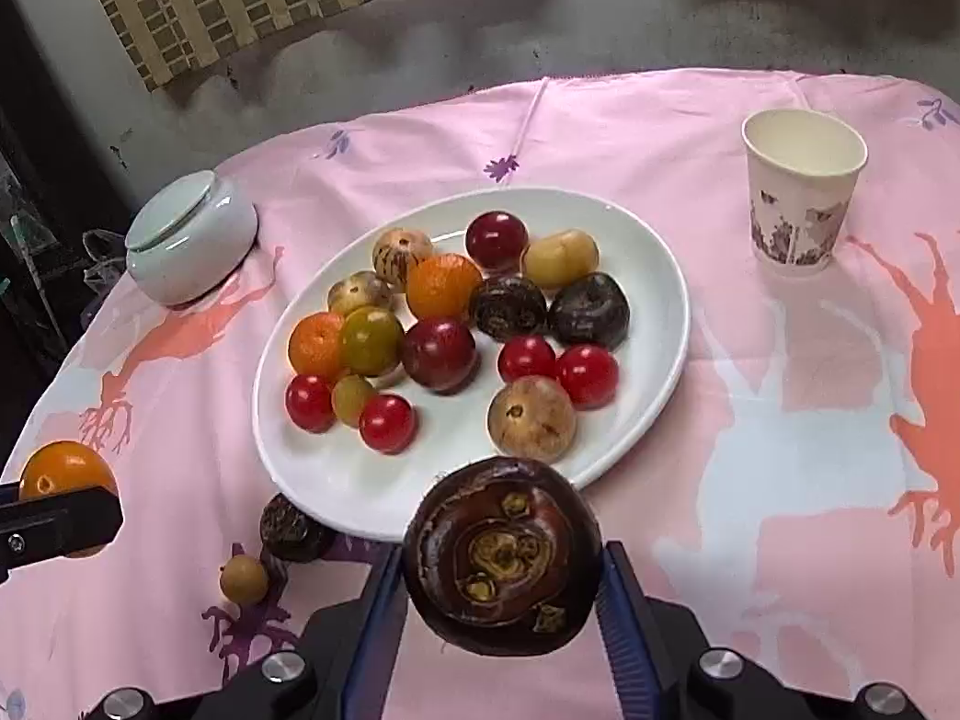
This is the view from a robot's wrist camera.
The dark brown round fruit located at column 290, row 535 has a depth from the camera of 10.8 inches.
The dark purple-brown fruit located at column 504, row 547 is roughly 1.6 inches across.
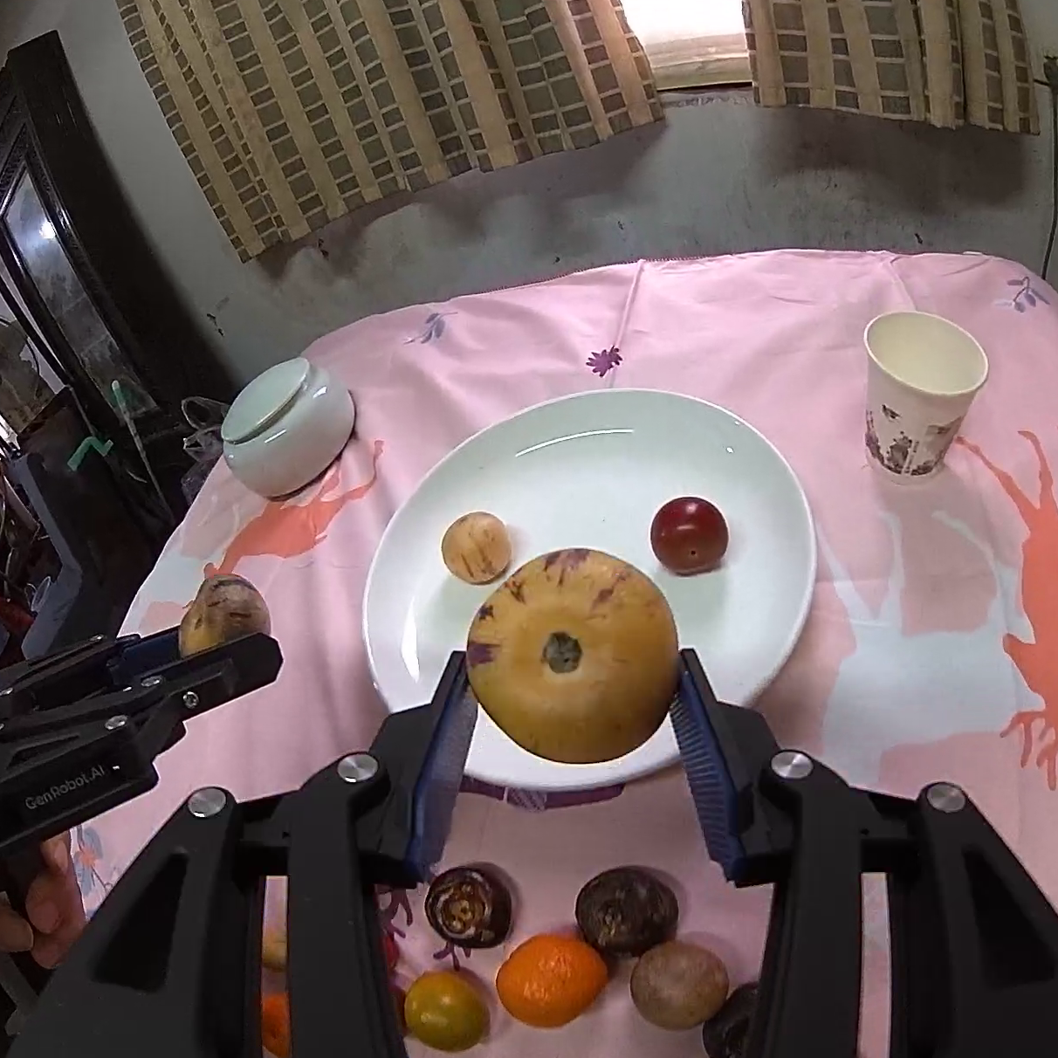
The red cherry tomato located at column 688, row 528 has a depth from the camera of 10.6 inches.
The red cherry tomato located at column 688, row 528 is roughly 1.6 inches across.
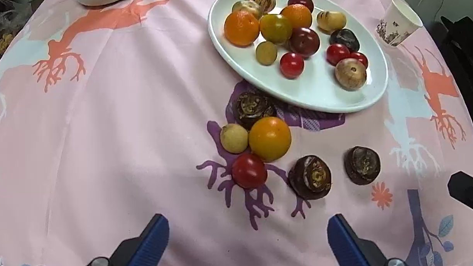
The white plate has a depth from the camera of 10.8 inches.
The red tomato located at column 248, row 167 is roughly 1.2 inches across.
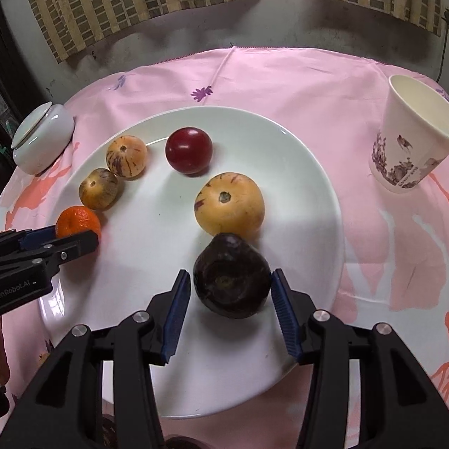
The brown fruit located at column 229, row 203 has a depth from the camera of 5.2 inches.
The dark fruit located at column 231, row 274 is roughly 1.7 inches across.
